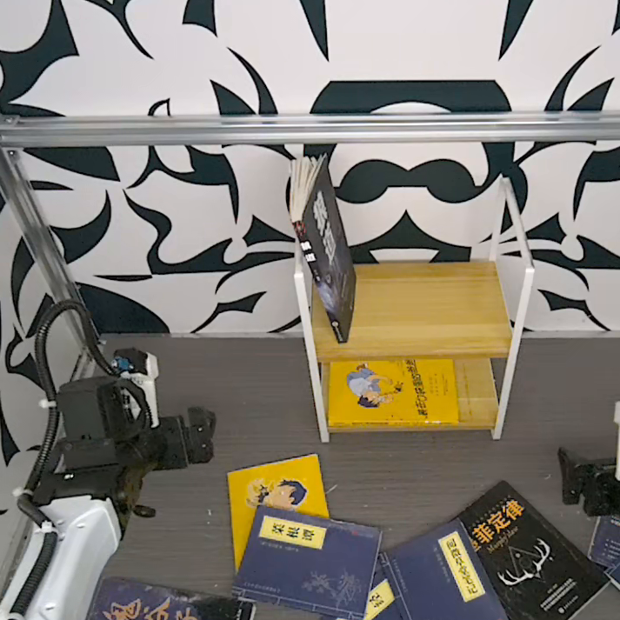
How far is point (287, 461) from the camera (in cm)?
101.3
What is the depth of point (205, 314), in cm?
125.1
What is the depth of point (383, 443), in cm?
107.9
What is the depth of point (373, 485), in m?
1.029
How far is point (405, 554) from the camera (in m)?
0.939
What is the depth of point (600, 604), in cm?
90.7
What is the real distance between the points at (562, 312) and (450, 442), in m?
0.373
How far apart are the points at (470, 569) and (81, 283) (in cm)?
86.2
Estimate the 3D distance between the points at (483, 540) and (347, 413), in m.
0.293
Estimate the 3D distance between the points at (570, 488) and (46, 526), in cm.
56.4
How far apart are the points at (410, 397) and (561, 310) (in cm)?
37.1
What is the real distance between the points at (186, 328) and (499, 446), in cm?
63.8
